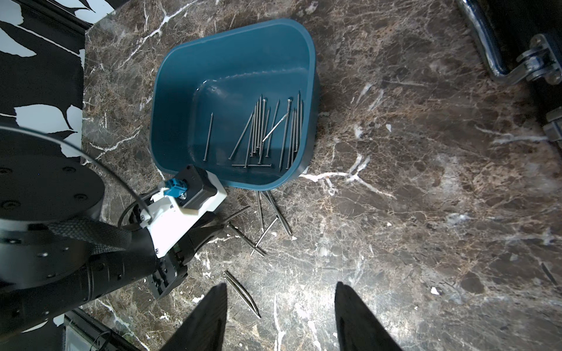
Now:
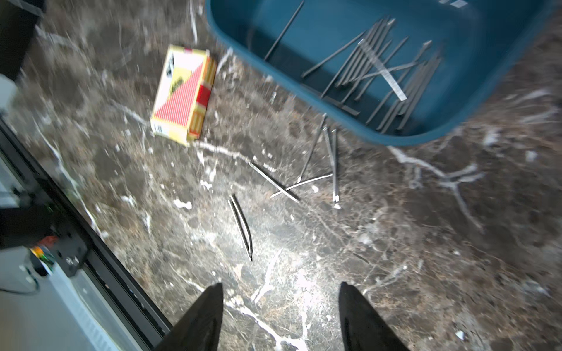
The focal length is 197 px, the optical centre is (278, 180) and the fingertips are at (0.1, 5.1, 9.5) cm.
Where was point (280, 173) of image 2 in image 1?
[248, 236]
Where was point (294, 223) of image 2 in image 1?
[274, 269]
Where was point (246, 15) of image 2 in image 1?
[183, 144]
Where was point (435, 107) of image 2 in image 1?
[307, 133]
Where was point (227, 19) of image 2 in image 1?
[169, 157]
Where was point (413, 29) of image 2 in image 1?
[278, 94]
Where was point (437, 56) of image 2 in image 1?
[299, 102]
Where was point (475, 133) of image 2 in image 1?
[348, 134]
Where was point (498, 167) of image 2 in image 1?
[375, 146]
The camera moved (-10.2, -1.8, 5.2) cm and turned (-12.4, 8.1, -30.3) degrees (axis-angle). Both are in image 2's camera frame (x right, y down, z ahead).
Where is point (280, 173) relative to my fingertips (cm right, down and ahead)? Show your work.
In image 1: (248, 236)
Lens distortion: small
With the camera's turn undone = (248, 236) rotated by (12.4, -8.1, 30.3) degrees = (207, 165)
Disparity in x = 207 − 280 = -73 px
Pixels from centre = 207 − 278 = -71 px
Depth = (focal length × move right − pixels from centre × move ahead) ÷ disparity = (197 × (-10.2) − (-71) × 5.2) ÷ (-73) = (-2009.4 − (-369.2)) ÷ (-73) = -1640.2 ÷ (-73) = 22.5 cm
Right of the camera = (x − centre x) × depth ÷ focal length = (280 − 278) × 22.5 ÷ 197 = 0.2 cm
Down from the camera = (y − centre y) × depth ÷ focal length = (173 − 180) × 22.5 ÷ 197 = -0.8 cm
From the fingertips = (right, down, depth) − fingertips = (0.2, -0.8, 22.5) − (0.1, 5.1, 9.5) = (0.1, -5.9, 13.0) cm
Between the fingers? no
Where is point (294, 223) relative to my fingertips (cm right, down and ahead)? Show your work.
In image 1: (274, 269)
Lens distortion: small
With the camera's turn undone = (274, 269) rotated by (12.4, -8.1, 30.3) degrees = (216, 205)
Disparity in x = 216 − 294 = -78 px
Pixels from centre = 216 − 278 = -62 px
Depth = (focal length × move right − pixels from centre × move ahead) ÷ disparity = (197 × (-10.2) − (-62) × 5.2) ÷ (-78) = (-2009.4 − (-322.4)) ÷ (-78) = -1687 ÷ (-78) = 21.6 cm
Right of the camera ≈ 1.8 cm
Down from the camera ≈ 4.5 cm
From the fingertips = (right, down, depth) − fingertips = (1.8, 4.5, 21.6) − (0.1, 5.1, 9.5) = (1.7, -0.6, 12.1) cm
Between the fingers? no
